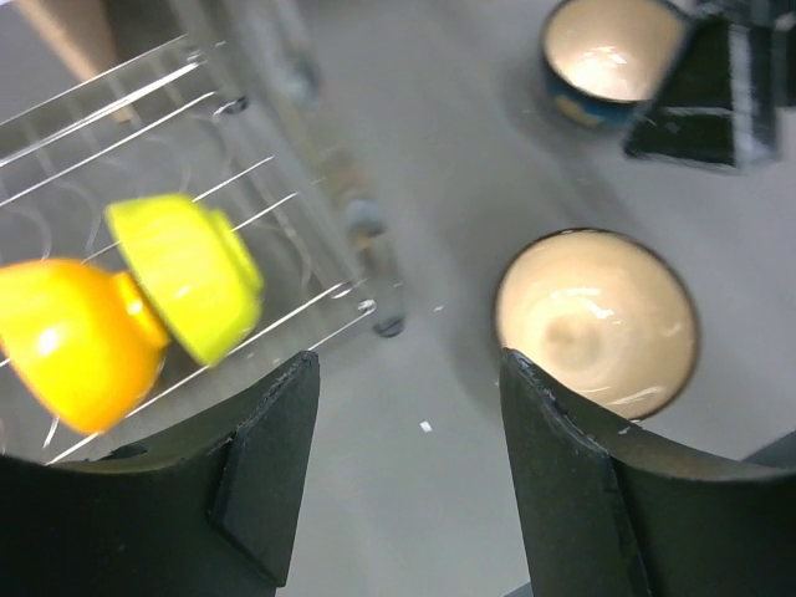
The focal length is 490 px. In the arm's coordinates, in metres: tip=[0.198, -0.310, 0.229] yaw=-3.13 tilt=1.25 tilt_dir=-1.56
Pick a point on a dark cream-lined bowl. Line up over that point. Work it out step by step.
Dark cream-lined bowl: pixel (590, 305)
Where the gripper would land: (411, 437)
Error right in the picture ~ 0.133 m
Error up in the picture ~ 0.092 m
Picture right, in the arm's axes = (cos(yaw), sin(yaw)) = (cos(-3.13), sin(-3.13)) = (-1.000, -0.012)
Picture up, in the arm's axes = (-sin(yaw), cos(yaw)) = (0.012, -1.000)
Move = error right * picture right + error up * picture up = 0.133 * (-1.000, -0.012) + 0.092 * (0.012, -1.000) = (-0.132, -0.094) m
New position = tip + move = (0.198, -0.310) + (-0.132, -0.094) = (0.066, -0.404) m
Distance to move = sqrt((-0.132)**2 + (-0.094)**2) = 0.162 m
Lined up before moving (within 0.02 m)? 0.162 >= 0.02, so no
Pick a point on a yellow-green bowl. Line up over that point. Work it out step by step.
Yellow-green bowl: pixel (192, 264)
Where the gripper would land: (411, 437)
Error right in the picture ~ -0.116 m
Error up in the picture ~ 0.076 m
Picture right, in the arm's axes = (cos(yaw), sin(yaw)) = (cos(-3.13), sin(-3.13)) = (-1.000, -0.012)
Picture up, in the arm's axes = (-sin(yaw), cos(yaw)) = (0.012, -1.000)
Move = error right * picture right + error up * picture up = -0.116 * (-1.000, -0.012) + 0.076 * (0.012, -1.000) = (0.117, -0.075) m
New position = tip + move = (0.198, -0.310) + (0.117, -0.075) = (0.315, -0.385) m
Distance to move = sqrt(0.117**2 + (-0.075)**2) = 0.139 m
Lined up before moving (within 0.02 m)? 0.139 >= 0.02, so no
